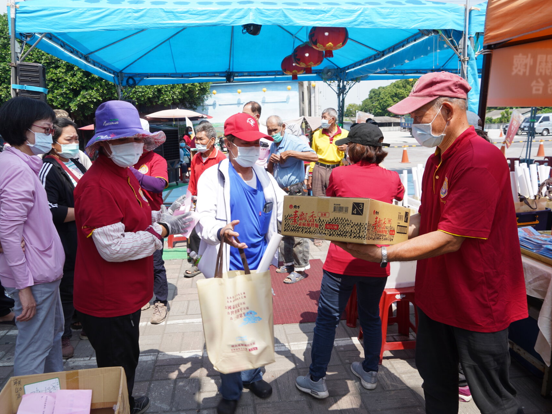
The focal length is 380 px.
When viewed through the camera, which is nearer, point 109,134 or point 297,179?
point 109,134

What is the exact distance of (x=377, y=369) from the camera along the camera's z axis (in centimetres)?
294

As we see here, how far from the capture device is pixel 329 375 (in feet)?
10.2

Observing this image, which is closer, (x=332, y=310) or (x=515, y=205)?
(x=332, y=310)

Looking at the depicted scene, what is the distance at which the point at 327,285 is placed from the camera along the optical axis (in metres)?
2.73

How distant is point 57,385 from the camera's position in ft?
5.74

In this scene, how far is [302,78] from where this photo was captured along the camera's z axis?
442 inches

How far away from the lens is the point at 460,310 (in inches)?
72.2

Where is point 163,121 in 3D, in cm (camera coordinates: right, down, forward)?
(-634, -478, 2132)

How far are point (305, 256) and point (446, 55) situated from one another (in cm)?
773

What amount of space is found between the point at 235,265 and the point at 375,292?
1034mm

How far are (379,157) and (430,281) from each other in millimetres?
1075

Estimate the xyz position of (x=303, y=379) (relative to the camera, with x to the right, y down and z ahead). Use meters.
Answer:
(0.21, 1.31, 2.91)

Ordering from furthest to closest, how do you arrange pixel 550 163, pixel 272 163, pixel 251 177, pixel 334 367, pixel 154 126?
pixel 154 126
pixel 550 163
pixel 272 163
pixel 334 367
pixel 251 177

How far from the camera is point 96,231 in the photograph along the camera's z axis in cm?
196

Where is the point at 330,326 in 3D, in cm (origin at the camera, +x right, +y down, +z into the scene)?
(39, 85, 274)

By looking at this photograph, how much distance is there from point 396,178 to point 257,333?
4.89 feet

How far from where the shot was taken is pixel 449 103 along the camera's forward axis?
181 cm

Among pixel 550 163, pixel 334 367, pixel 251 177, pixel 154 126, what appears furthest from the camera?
pixel 154 126

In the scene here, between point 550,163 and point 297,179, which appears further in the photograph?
point 550,163

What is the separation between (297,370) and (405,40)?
7561 millimetres

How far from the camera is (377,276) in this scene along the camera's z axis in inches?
105

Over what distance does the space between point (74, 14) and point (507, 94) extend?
204 inches
